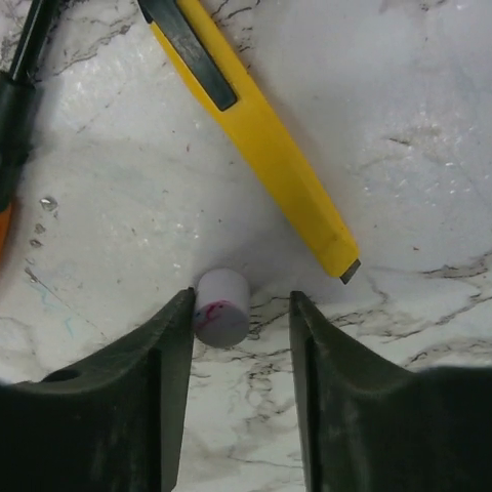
The width across the small white cap works out to 0.7 in.
The overall length of the small white cap works out to 1.1 in.
The small white cap has a depth from the camera of 5.3 in.
